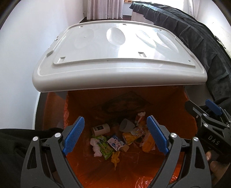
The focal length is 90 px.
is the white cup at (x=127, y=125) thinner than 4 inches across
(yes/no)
Yes.
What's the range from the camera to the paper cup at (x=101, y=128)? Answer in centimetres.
Close to 37.8 centimetres.
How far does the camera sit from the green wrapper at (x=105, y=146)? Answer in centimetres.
It's 35.5 centimetres away.
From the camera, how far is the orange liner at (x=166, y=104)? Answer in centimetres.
I'd estimate 32.2 centimetres.
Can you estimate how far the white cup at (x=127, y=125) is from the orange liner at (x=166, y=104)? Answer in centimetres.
Somewhere around 19.9 centimetres.
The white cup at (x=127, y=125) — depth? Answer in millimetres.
That's 394 millimetres.
